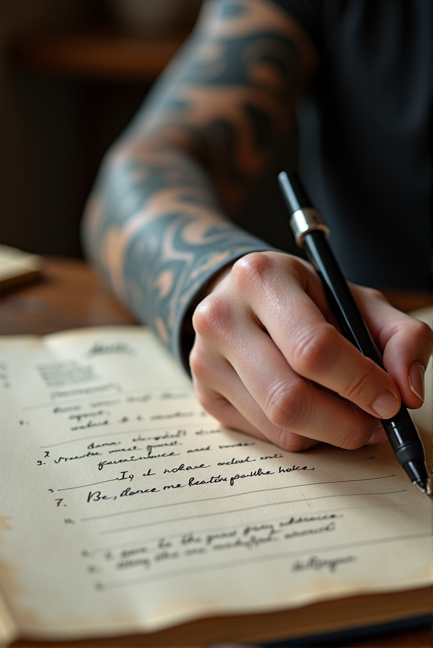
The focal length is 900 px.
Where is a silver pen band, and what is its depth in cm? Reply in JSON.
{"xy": [307, 224], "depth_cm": 37.1}
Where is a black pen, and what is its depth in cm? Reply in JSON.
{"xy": [351, 319], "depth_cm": 33.8}
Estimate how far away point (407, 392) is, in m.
0.318
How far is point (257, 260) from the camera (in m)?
0.342
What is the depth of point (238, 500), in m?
0.311
